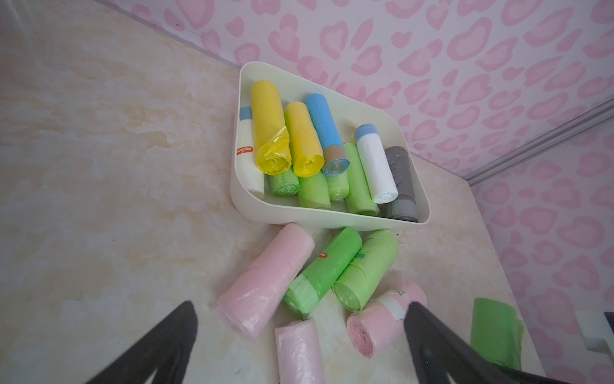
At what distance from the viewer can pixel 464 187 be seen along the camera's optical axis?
0.68m

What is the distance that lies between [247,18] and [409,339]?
1.659 feet

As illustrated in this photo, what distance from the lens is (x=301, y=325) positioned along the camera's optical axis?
0.781ft

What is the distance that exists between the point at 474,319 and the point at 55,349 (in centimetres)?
44.2

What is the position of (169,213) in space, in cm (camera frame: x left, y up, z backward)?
(16.6, -2.6, -27.2)

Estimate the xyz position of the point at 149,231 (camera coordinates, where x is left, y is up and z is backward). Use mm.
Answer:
(178, -45, -254)

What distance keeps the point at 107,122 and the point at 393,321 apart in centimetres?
46.0

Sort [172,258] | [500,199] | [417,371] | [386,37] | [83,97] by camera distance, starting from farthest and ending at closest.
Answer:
[500,199], [386,37], [83,97], [172,258], [417,371]

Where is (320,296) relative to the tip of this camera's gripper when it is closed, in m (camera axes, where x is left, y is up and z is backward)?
(-0.025, -0.074, -0.178)

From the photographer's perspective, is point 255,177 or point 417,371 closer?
point 417,371

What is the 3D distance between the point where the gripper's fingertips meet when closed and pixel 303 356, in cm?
17.3

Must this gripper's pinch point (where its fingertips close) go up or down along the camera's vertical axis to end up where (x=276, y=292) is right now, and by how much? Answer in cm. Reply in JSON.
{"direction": "down", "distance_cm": 5.7}

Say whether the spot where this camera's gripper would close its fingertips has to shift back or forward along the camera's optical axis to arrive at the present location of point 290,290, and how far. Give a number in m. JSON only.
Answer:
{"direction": "forward", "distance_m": 0.164}

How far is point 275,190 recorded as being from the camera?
0.33 metres

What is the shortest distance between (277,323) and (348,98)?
1.296ft

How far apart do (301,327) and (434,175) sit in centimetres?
57.6

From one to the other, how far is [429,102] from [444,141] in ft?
0.51

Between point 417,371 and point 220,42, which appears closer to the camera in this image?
point 417,371

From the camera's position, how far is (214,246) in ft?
0.91

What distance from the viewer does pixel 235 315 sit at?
21.8 centimetres

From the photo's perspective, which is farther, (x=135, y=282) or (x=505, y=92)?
(x=505, y=92)

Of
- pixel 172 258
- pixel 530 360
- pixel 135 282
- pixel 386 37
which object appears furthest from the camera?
pixel 530 360

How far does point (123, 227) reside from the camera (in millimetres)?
245

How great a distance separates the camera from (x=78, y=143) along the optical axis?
0.26 m

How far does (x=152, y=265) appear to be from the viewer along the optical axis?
0.24m

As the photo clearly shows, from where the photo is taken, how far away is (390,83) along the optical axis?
0.49 meters

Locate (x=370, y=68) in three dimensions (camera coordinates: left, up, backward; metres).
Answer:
(-0.155, 0.252, -0.471)
